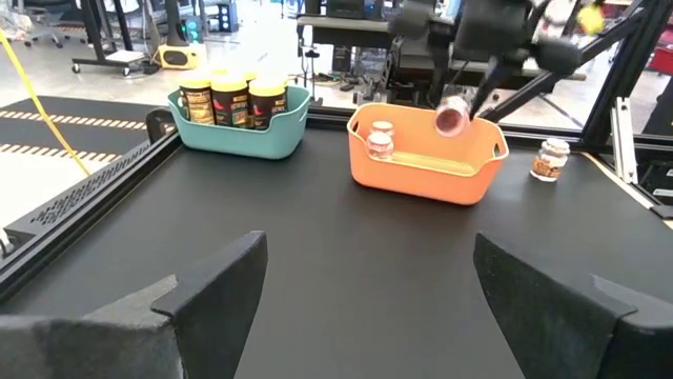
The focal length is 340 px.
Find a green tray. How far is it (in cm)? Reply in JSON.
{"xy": [269, 143], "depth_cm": 50.3}
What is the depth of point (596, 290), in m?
0.063
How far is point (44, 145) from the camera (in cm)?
223.3
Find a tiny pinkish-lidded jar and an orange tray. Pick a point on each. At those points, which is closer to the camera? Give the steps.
Tiny pinkish-lidded jar: pixel (452, 121), depth ≈ 39.9 cm
Orange tray: pixel (464, 161), depth ≈ 54.3 cm
Compare the depths: 39.9 < 54.3
Answer: tiny pinkish-lidded jar
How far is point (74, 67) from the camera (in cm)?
357.9
